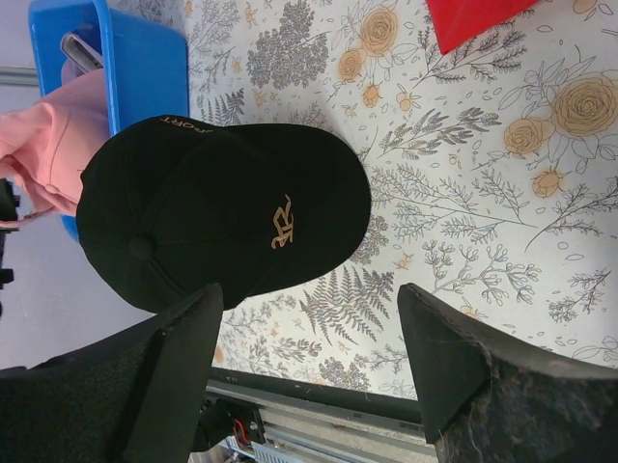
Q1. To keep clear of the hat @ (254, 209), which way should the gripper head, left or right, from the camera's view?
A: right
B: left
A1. A

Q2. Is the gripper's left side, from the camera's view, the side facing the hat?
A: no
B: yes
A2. B

